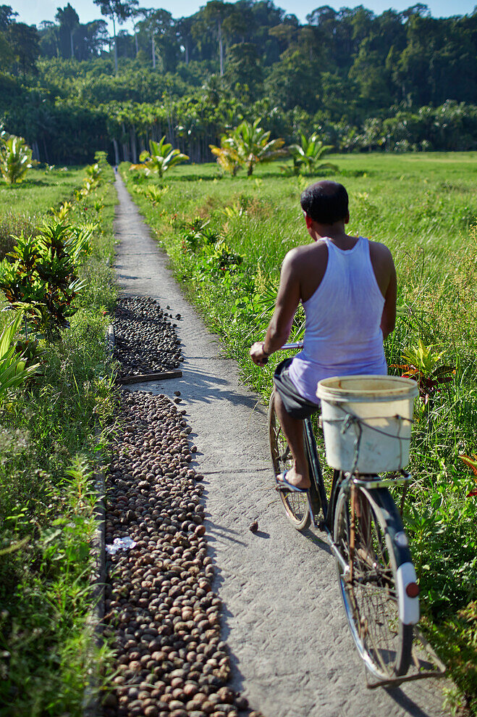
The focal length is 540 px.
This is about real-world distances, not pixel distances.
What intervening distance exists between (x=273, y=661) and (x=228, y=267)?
6.35 m

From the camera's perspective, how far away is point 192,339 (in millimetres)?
7207

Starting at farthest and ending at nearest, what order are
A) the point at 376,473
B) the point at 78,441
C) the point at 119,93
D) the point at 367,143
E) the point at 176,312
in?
1. the point at 119,93
2. the point at 367,143
3. the point at 176,312
4. the point at 78,441
5. the point at 376,473

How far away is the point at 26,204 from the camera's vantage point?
17.7 meters

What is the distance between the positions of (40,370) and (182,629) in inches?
126

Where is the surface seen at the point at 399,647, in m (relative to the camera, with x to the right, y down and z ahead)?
(0.61, 1.08, 2.00)

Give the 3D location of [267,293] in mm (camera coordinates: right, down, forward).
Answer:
(334, -751, 6229)

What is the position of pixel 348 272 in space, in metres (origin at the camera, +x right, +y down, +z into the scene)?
(0.50, -0.38, 2.43)

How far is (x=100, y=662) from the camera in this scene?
7.05ft

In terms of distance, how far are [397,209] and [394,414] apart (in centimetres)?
1351

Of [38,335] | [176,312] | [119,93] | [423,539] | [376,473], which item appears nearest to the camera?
[376,473]

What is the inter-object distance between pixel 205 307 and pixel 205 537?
5.22 m

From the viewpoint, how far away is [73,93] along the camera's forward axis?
74370 mm

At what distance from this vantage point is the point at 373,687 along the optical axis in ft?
7.01

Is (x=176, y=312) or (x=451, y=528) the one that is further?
(x=176, y=312)

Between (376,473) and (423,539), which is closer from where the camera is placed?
(376,473)

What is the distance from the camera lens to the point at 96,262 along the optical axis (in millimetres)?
10437

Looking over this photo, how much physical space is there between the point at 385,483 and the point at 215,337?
5.30m

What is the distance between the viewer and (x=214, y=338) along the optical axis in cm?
729

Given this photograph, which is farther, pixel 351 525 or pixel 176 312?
pixel 176 312

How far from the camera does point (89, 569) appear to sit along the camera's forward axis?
273 cm

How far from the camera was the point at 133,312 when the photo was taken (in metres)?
8.21

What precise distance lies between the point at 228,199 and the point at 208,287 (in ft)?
30.3
